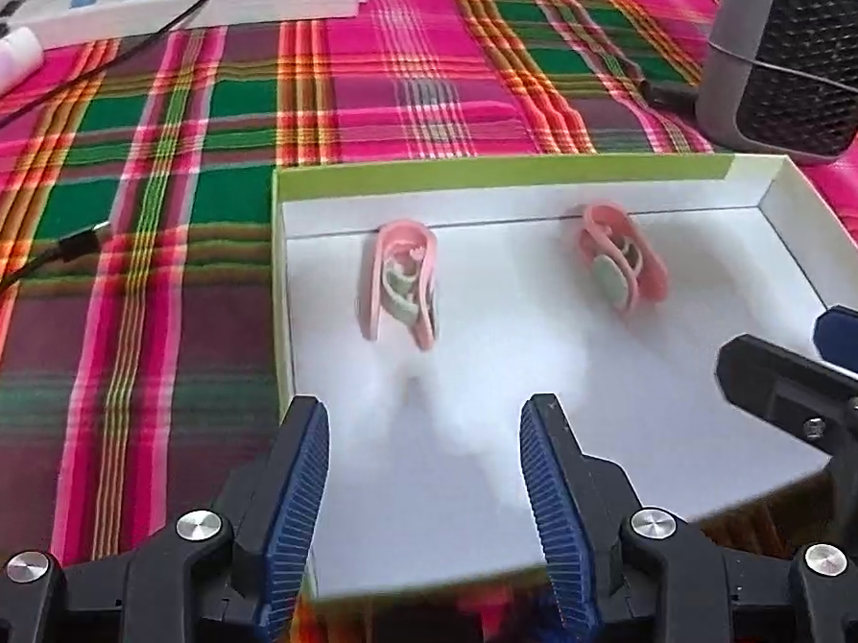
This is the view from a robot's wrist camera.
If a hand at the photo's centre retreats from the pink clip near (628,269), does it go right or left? left
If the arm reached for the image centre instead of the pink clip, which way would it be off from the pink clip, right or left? left
